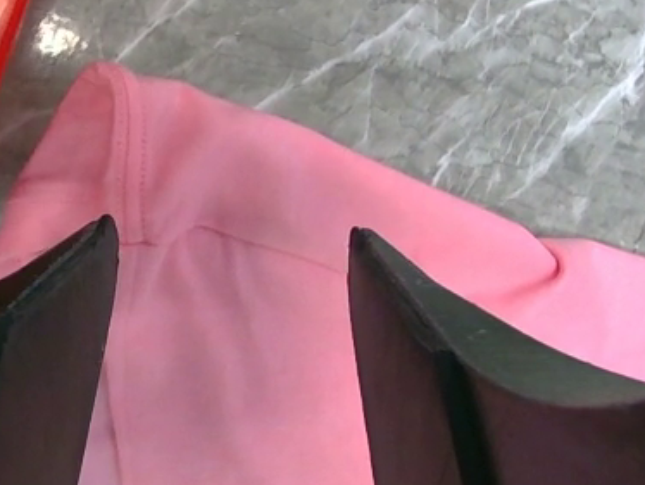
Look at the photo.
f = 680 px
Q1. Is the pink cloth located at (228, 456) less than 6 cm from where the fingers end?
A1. Nope

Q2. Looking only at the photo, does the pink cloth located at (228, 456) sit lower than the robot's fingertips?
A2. Yep

